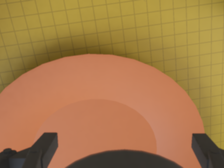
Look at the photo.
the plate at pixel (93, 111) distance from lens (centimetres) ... 24.7
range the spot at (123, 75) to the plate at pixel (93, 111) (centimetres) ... 4.7
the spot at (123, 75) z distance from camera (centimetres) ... 22.6
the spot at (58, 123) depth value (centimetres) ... 25.0
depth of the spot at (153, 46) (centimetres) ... 23.2
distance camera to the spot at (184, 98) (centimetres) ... 23.6
